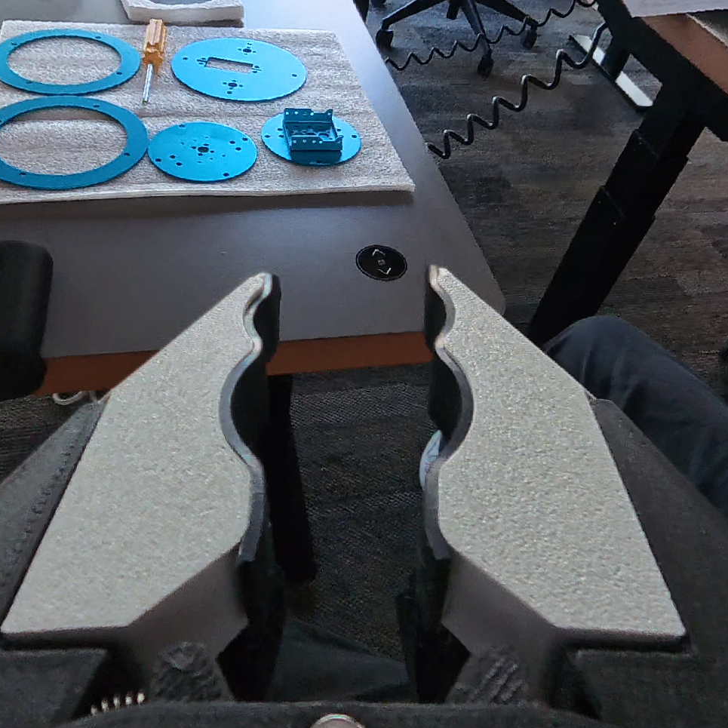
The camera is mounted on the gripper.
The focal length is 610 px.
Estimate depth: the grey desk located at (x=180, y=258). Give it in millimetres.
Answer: 384 millimetres.
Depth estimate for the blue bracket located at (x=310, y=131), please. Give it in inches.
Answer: 18.9 inches.
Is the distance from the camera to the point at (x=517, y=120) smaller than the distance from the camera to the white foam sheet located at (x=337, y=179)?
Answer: No.
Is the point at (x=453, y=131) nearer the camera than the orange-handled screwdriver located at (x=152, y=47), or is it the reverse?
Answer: The orange-handled screwdriver located at (x=152, y=47).
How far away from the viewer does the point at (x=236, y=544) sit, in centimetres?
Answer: 7.3 centimetres.
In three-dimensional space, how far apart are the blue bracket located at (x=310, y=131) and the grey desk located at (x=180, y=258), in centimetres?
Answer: 17.1 centimetres.
